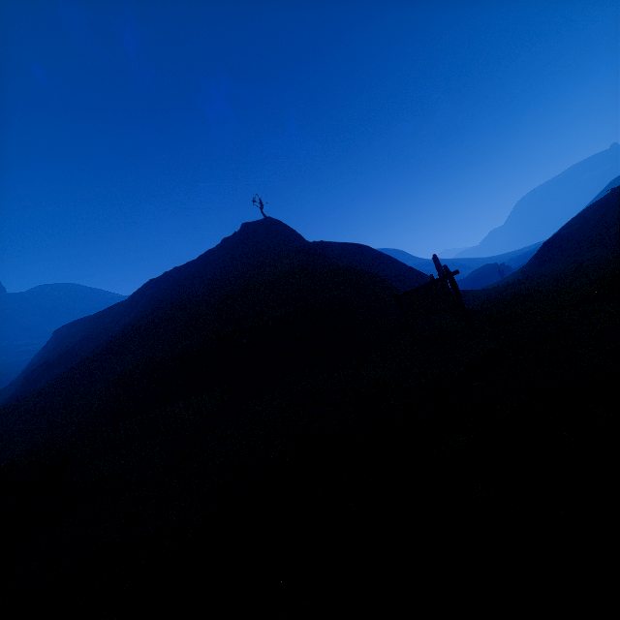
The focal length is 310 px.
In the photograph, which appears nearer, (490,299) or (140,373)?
(140,373)

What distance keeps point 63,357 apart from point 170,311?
26.1m

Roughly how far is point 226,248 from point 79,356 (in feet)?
72.7

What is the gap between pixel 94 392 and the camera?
20219 millimetres

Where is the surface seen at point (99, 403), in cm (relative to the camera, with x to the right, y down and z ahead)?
(-1134, 503, 1669)

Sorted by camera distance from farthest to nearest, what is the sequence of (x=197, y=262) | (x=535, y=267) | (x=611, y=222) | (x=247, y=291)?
1. (x=197, y=262)
2. (x=535, y=267)
3. (x=611, y=222)
4. (x=247, y=291)

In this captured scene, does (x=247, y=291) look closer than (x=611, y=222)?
Yes

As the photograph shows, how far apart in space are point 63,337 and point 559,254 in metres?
80.1

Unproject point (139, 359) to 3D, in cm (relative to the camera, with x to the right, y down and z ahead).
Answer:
(-1383, 404, 2508)

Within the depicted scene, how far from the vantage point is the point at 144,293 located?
167 feet

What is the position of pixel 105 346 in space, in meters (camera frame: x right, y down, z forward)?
(-20.47, 3.63, 30.97)

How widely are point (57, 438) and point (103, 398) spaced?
8.48ft

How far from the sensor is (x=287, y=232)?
43.0 metres

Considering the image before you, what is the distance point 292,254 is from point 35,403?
23910mm

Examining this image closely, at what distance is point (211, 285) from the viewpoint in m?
31.5

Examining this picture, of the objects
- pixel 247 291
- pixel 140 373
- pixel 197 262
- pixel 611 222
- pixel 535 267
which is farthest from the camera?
pixel 197 262

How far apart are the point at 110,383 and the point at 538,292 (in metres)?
23.6

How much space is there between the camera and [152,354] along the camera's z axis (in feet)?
77.6

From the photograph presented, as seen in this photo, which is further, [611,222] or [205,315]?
[611,222]

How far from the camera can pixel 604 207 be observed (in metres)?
35.0

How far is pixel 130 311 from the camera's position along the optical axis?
49906mm

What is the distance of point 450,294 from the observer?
11.0 metres

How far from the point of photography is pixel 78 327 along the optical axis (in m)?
60.1
